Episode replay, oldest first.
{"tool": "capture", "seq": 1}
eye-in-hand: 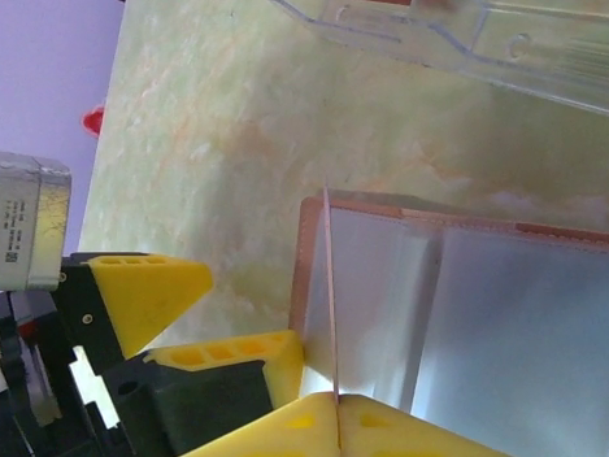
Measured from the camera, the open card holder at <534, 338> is 12.4 cm away.
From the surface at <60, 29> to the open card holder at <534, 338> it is 66.2 cm.
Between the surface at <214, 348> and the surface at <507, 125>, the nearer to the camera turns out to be the surface at <507, 125>.
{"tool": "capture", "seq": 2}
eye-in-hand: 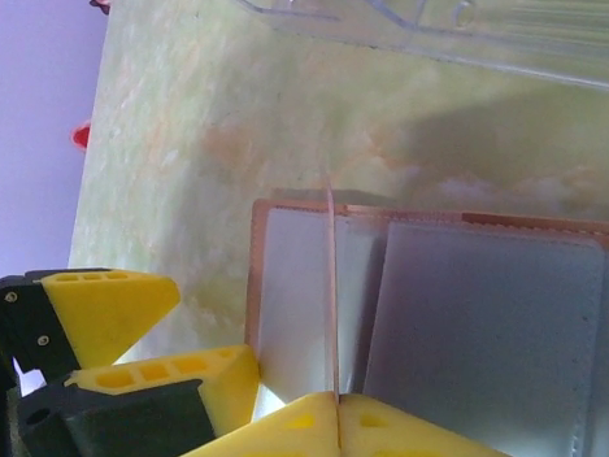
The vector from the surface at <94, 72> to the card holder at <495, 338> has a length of 66.0 cm.
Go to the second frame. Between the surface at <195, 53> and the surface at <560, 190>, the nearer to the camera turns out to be the surface at <560, 190>.
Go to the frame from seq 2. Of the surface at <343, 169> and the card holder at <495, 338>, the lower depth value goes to the card holder at <495, 338>.
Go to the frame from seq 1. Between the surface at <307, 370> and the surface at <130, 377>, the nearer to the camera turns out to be the surface at <130, 377>.
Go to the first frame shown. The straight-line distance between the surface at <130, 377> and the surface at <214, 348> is 3.0 cm.
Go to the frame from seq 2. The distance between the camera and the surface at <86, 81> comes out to 64.1 cm.
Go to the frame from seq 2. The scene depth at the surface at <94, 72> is 64.4 cm.
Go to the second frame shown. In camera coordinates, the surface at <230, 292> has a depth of 22.6 cm.
